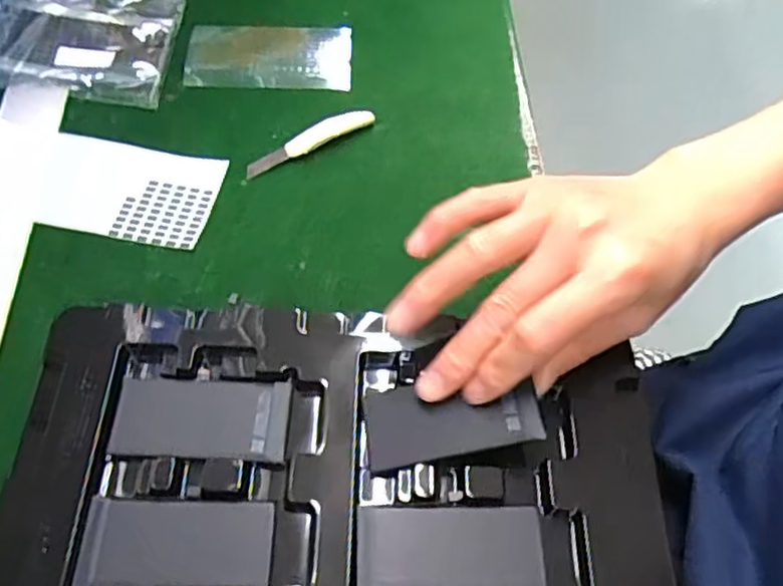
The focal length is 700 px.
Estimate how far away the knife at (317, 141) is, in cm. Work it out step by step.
Edges: (246, 169), (371, 111)
Real size across the view ≈ 8.5 cm
Apparent size = √((371 - 246)² + (169 - 111)²) = 138 px
Depth = focal length · real size / apparent size = 700 · 8.5 / 138 = 43.1 cm
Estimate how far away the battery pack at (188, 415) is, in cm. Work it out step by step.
Edges: (114, 416), (288, 424)
Real size across the view ≈ 7.8 cm
Apparent size = √((288 - 114)² + (424 - 416)²) = 174 px
Depth = focal length · real size / apparent size = 700 · 7.8 / 174 = 31.4 cm
